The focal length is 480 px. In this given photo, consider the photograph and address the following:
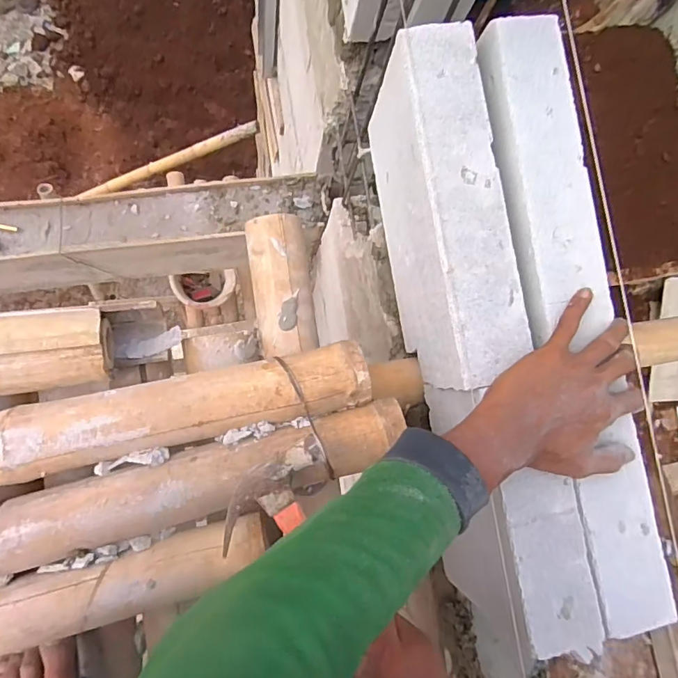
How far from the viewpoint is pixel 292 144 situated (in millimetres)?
1377

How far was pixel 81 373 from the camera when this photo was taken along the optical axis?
0.448 metres

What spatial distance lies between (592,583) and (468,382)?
213 mm

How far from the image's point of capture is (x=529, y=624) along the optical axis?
42.2cm

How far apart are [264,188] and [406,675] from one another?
0.973 m

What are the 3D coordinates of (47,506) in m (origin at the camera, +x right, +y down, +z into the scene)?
(-0.253, 0.145, 0.418)

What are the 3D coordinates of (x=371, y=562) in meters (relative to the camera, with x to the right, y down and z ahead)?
(0.018, 0.121, 0.261)

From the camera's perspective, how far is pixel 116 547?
1.435 ft

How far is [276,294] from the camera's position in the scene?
21.06 inches

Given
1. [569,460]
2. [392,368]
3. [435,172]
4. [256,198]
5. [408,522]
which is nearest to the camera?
[408,522]

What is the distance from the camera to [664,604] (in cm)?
44.1

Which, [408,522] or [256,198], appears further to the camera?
[256,198]

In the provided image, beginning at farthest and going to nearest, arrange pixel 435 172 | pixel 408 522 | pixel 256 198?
pixel 256 198, pixel 435 172, pixel 408 522

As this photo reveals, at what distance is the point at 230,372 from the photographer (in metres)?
0.467

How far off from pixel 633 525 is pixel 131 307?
1.696 feet

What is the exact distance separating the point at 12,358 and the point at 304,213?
777 mm

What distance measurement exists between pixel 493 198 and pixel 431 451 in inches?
10.00

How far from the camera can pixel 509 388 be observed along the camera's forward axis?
0.406m

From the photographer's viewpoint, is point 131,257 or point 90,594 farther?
point 131,257

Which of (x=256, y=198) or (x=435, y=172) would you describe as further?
(x=256, y=198)

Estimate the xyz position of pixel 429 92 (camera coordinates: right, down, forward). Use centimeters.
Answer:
(8.5, -23.4, 45.6)

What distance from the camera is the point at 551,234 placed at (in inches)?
18.23

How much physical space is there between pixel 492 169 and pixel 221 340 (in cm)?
32.4
